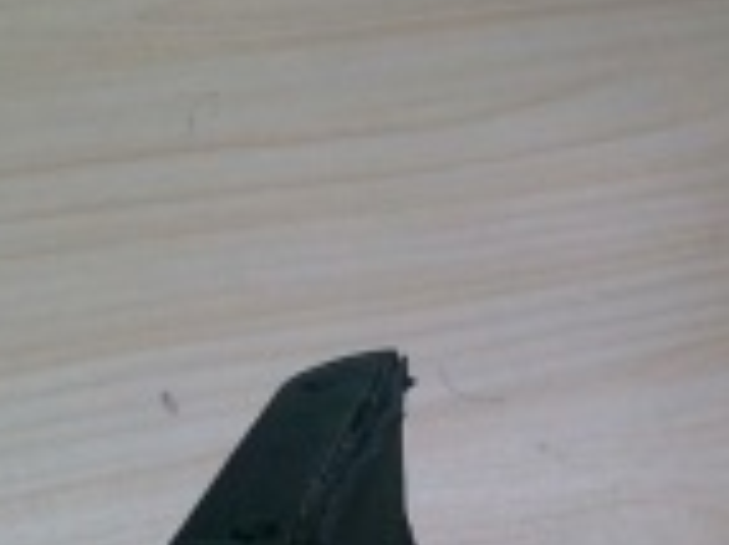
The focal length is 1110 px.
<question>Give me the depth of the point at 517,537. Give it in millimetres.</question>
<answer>193 mm</answer>
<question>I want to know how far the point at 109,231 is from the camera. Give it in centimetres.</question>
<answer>24.3 cm</answer>
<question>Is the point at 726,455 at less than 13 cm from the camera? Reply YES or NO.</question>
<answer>NO</answer>
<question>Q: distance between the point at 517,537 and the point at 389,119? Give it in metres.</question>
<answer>0.113 m</answer>
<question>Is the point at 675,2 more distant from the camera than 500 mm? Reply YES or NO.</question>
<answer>NO</answer>
